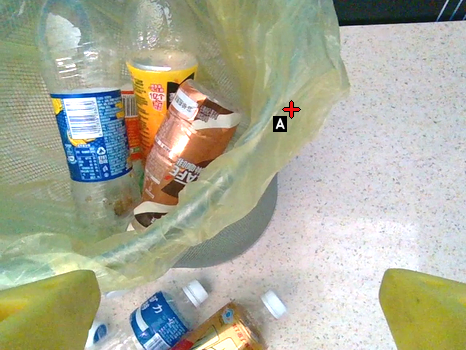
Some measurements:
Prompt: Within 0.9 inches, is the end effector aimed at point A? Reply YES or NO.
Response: NO

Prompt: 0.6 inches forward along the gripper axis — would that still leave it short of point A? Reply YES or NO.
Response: YES

